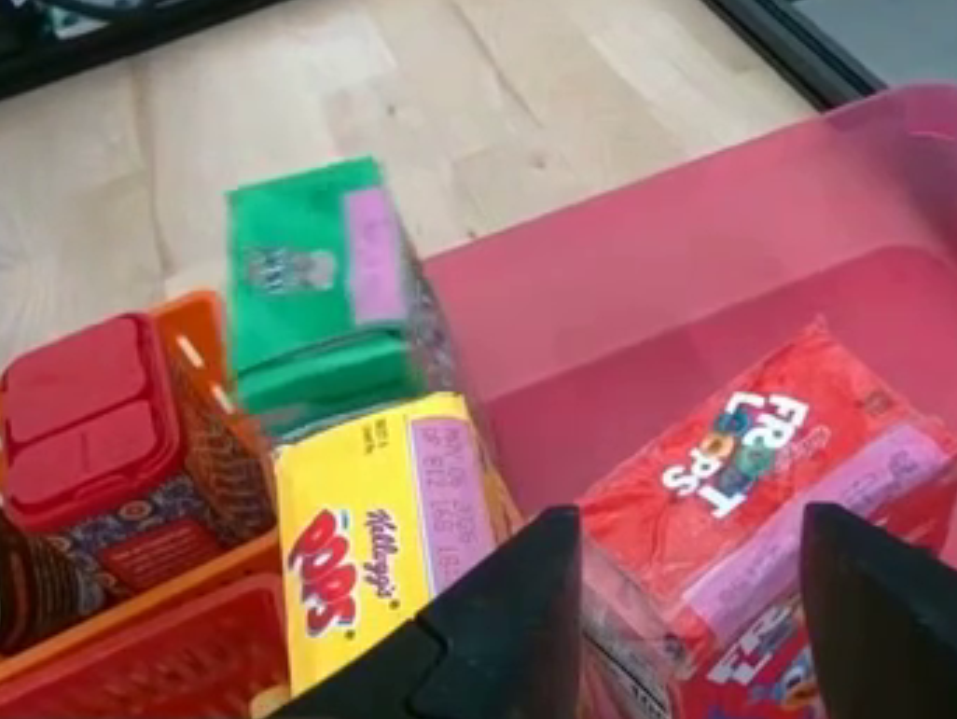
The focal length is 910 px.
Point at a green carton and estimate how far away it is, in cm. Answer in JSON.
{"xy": [337, 337], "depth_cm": 19.9}
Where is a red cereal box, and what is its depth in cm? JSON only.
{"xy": [804, 437], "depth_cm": 16.3}
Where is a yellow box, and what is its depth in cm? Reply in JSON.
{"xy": [393, 496], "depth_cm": 16.3}
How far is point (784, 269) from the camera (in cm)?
34.5
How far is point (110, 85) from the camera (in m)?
0.513
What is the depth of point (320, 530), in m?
0.163
